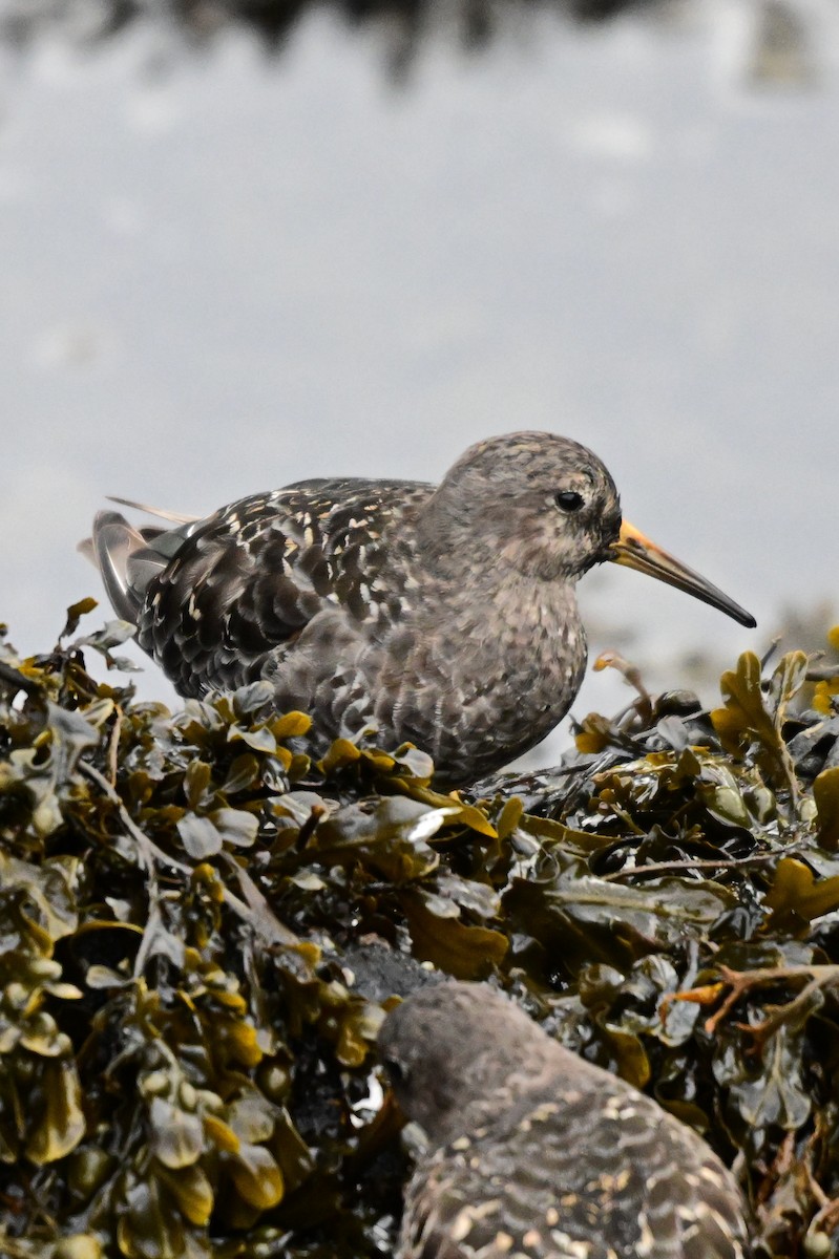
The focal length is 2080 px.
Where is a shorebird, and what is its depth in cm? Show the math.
Pixel: (393, 598)
Edges: (116, 609), (736, 603)
Span in pixels = sqrt((736 - 116)^2 + (609 - 603)^2) = 620 px
Physical span ≈ 13.5 cm
Depth = focal length * physical span / span in pixels = 2080 * 13.5 / 620 = 45.3 cm
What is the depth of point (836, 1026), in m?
0.33
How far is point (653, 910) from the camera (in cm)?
34.4
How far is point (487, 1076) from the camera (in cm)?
31.3
